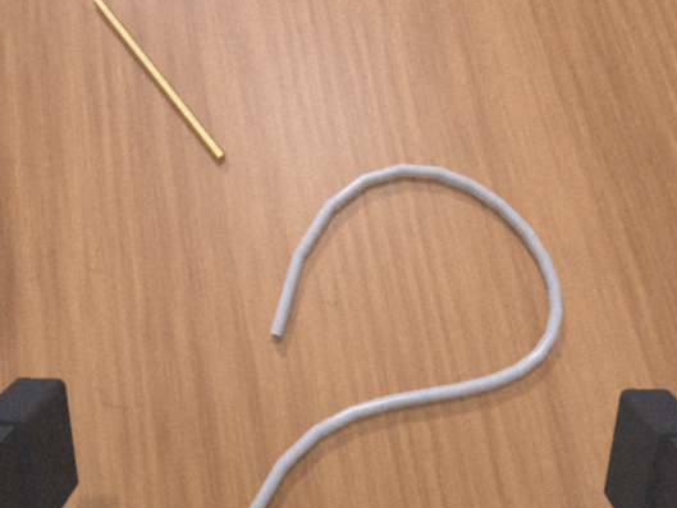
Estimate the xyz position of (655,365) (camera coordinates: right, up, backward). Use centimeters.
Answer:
(8.9, -3.1, -16.9)

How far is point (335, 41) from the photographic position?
19.5cm

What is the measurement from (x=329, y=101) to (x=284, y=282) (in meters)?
0.059

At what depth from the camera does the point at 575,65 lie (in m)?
0.195

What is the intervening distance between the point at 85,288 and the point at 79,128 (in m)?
0.050

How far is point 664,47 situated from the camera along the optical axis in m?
0.197

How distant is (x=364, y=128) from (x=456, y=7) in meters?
0.054

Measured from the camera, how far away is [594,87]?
7.58 inches

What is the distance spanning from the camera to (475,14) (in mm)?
199

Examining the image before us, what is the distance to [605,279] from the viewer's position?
0.175m

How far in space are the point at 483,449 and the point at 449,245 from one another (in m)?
0.057

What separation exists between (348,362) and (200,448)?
4.5cm

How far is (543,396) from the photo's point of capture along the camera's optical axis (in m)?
0.166

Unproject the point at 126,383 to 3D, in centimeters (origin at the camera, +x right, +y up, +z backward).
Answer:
(-5.7, -3.5, -16.4)

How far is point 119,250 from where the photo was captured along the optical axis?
17.4 centimetres

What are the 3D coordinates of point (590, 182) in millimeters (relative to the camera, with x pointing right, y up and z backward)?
(77, 22, -184)

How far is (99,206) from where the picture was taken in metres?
0.177
